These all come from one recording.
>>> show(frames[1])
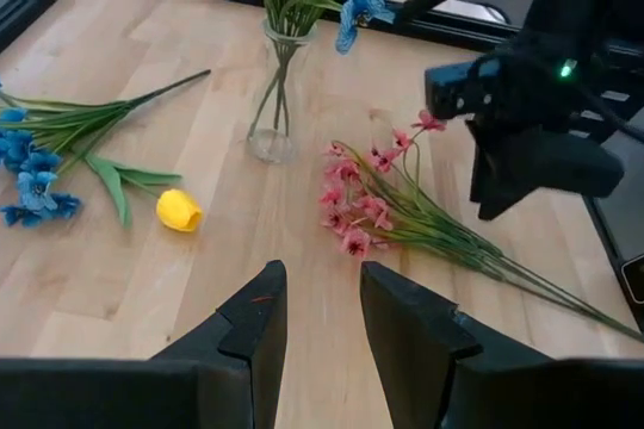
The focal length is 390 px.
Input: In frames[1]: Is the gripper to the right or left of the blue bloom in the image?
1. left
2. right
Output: 2. right
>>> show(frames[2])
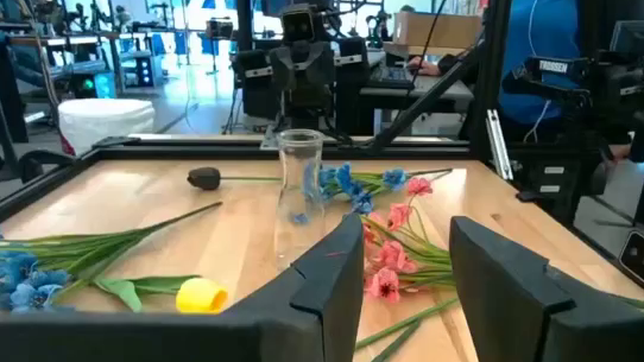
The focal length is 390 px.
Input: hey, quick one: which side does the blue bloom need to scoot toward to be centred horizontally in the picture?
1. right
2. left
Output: 1. right
